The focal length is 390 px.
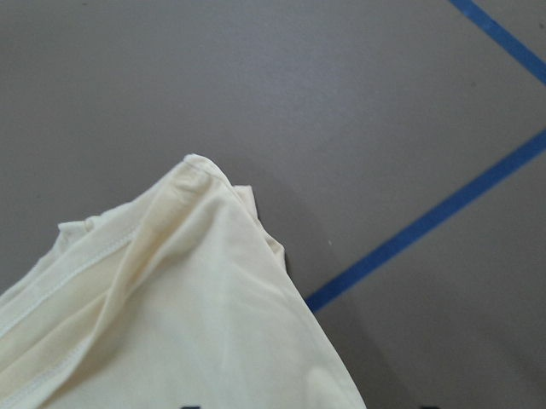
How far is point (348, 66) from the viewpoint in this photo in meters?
0.268

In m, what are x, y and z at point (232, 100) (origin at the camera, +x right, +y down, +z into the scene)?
(-0.030, -0.074, 0.284)

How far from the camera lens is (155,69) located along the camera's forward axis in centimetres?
30.8

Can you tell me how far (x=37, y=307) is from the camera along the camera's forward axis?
271 millimetres

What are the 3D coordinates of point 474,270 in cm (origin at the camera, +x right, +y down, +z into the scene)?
(11.1, 3.7, 21.9)

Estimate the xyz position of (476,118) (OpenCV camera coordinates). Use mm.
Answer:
(122, -52, 238)

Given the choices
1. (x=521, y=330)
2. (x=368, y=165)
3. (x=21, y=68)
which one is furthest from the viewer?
(x=21, y=68)

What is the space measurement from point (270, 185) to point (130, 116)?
0.420 feet

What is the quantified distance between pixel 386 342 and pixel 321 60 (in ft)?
0.616

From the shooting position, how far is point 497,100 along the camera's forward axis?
23.8 cm

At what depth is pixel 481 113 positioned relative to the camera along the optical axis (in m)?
0.238

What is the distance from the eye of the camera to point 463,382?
20.7cm

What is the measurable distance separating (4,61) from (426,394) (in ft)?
1.385

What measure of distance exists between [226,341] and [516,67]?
239 millimetres

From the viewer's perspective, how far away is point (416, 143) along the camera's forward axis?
243 mm

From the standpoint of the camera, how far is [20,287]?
0.286 m

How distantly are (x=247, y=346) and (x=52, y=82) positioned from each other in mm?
274

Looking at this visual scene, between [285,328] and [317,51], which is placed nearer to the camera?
[285,328]

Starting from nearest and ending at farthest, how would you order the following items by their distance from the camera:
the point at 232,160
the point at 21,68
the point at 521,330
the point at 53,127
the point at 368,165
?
1. the point at 521,330
2. the point at 368,165
3. the point at 232,160
4. the point at 53,127
5. the point at 21,68

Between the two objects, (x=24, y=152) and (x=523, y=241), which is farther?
(x=24, y=152)

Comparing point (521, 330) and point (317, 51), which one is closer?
point (521, 330)

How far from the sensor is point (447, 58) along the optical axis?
0.252 m

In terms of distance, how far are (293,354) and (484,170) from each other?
0.498 feet
